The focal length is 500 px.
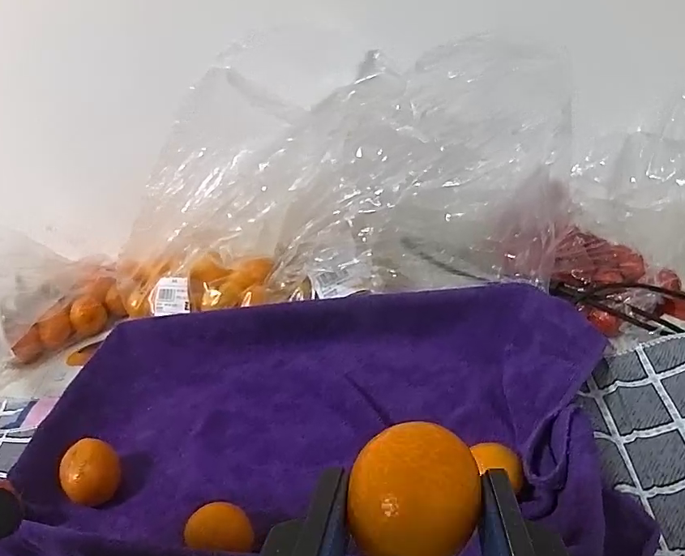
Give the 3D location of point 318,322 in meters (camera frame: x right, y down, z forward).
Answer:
(-0.017, 0.031, 0.355)

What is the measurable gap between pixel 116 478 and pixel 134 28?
417 mm

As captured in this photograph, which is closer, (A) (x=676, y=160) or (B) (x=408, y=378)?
(B) (x=408, y=378)

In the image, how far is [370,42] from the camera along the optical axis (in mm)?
423

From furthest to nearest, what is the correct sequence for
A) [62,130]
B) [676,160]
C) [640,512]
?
[62,130] → [676,160] → [640,512]

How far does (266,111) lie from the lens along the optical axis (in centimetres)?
39.7

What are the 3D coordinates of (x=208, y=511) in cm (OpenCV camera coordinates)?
(-6.5, 10.5, 20.9)

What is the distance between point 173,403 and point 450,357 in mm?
196

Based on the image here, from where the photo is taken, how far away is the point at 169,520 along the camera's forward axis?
0.788 ft

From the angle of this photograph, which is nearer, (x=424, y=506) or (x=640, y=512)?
(x=424, y=506)

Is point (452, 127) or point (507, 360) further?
point (507, 360)

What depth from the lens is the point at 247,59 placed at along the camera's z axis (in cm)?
44.0

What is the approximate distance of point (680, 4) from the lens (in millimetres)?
351

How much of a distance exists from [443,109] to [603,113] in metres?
0.259

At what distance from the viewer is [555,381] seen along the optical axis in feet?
0.783

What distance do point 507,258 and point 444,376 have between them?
0.099 meters

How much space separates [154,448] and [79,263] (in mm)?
257

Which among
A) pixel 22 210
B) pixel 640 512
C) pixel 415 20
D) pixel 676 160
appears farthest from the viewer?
pixel 22 210

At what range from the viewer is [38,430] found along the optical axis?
0.284m

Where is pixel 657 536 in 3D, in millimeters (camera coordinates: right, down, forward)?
(131, 106, 158)

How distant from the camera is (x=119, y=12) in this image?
1.400 ft

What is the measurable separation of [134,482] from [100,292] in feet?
0.921

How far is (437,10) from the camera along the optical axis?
40.2cm
